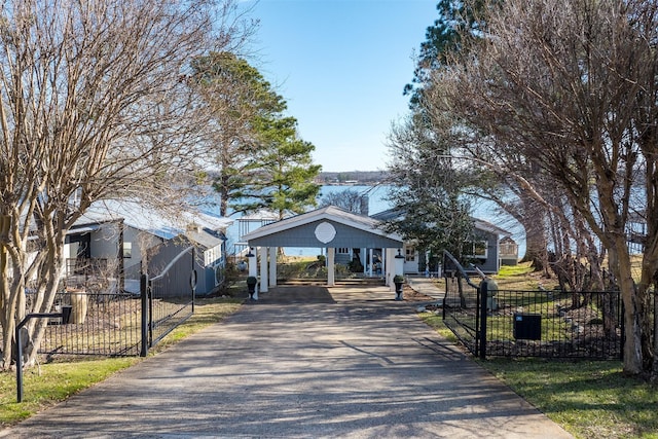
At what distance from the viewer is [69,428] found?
17.5ft

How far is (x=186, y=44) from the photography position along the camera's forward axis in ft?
24.5

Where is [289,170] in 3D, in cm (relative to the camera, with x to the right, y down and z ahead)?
(-203, -253, 2673)

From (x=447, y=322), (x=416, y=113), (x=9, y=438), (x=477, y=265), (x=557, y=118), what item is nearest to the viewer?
(x=9, y=438)

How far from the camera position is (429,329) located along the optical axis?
36.8 ft

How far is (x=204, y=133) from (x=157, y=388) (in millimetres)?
3959

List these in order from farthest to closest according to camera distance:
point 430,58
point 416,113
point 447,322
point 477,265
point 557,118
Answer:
point 477,265
point 416,113
point 430,58
point 447,322
point 557,118

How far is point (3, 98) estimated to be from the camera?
742 cm

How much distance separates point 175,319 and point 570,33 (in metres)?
10.1

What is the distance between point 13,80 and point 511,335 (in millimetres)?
9579

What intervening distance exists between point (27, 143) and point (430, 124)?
10471 mm

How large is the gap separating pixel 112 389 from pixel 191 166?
3794 mm

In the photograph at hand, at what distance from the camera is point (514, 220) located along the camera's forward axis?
17734 millimetres

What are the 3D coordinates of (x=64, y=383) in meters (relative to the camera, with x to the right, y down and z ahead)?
(-3.42, 2.12, 6.73)

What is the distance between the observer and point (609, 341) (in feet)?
31.7

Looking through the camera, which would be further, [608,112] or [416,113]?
[416,113]

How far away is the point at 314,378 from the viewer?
7.16 metres

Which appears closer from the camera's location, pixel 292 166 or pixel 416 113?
pixel 416 113

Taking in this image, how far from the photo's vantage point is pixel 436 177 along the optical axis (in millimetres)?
14375

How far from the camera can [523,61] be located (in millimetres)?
6953

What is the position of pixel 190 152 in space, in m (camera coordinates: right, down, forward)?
(-2.28, -1.10, 8.61)

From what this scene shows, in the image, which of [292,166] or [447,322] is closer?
[447,322]

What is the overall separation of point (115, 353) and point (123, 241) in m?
10.1
